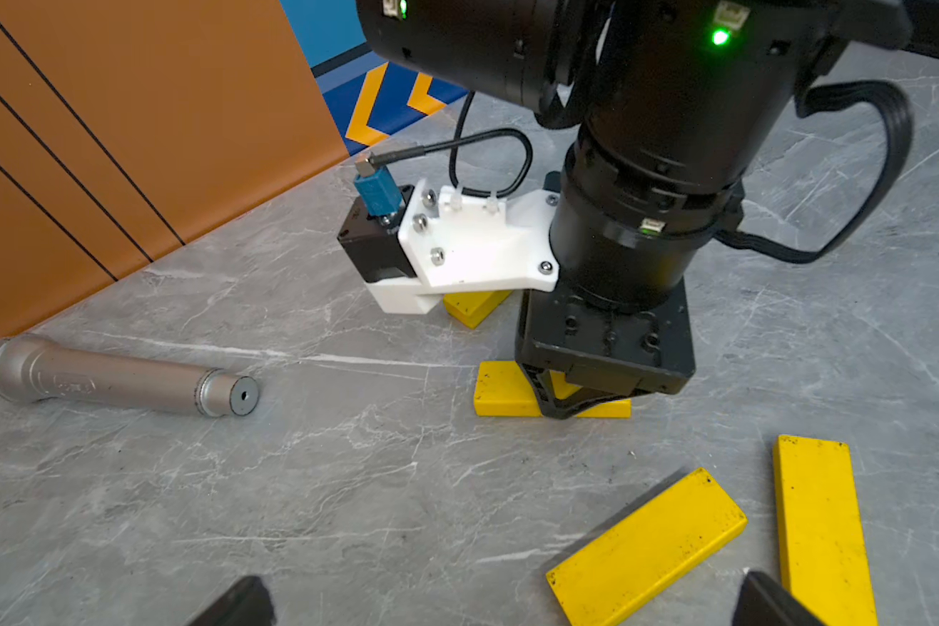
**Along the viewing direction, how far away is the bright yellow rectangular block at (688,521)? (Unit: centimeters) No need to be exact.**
about 22cm

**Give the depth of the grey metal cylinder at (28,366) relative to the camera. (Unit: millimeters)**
about 351mm

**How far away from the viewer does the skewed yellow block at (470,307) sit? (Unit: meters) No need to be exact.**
about 0.33m

